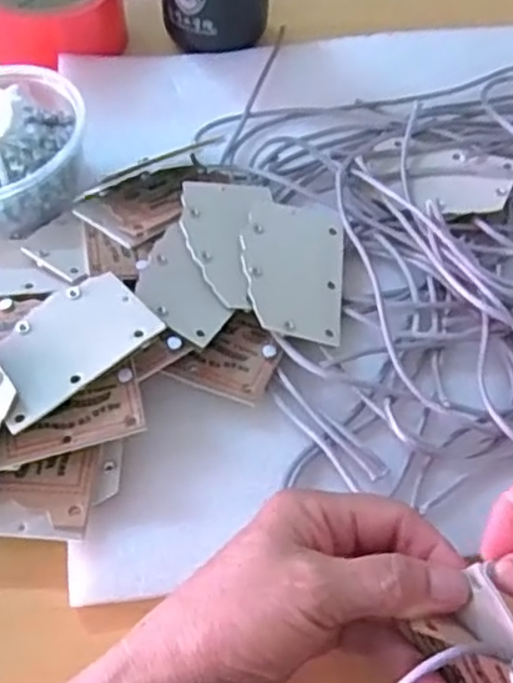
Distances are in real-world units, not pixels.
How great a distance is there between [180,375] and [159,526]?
77 mm

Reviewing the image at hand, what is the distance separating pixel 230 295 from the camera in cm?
38.8

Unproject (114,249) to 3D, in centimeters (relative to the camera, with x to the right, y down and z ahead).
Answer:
(-7.6, -4.9, 40.6)

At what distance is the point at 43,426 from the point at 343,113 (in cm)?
28.2

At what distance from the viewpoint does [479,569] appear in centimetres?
26.7

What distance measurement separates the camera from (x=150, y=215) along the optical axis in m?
0.42

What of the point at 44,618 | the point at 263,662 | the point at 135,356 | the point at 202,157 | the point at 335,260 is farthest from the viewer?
the point at 202,157

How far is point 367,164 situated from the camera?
460 mm

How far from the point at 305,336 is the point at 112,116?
22.0 centimetres

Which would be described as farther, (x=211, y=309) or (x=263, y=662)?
(x=211, y=309)

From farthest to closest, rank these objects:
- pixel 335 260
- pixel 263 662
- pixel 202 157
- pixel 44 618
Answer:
pixel 202 157 > pixel 335 260 > pixel 44 618 > pixel 263 662

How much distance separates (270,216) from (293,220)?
0.045 ft

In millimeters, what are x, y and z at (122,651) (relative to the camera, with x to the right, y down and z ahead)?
(-47, 110, 260)

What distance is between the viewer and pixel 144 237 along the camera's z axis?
0.41 meters

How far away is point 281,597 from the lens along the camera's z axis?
0.836 feet

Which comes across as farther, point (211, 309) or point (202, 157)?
point (202, 157)

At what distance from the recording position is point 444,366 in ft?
1.29

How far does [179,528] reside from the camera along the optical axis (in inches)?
13.50

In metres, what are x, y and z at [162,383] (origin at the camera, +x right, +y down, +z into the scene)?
(-0.047, 0.021, 0.374)

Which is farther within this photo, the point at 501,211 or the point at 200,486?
the point at 501,211

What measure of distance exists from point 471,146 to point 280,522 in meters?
0.29

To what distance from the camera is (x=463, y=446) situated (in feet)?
1.20

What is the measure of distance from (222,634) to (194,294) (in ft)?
0.60
